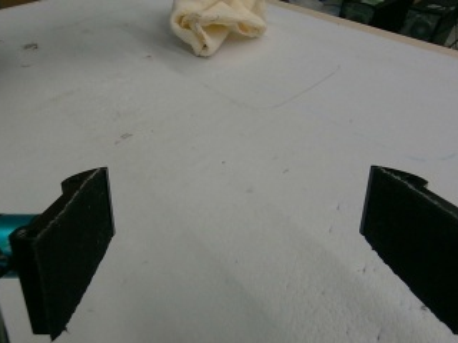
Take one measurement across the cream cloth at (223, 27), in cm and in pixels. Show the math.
Real span: about 10.9 cm
Endpoints: (172, 27), (265, 27)
Apparent span = 265 - 172 = 93 px
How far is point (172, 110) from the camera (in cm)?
27.3
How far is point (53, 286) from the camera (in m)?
0.067
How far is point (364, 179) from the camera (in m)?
0.209
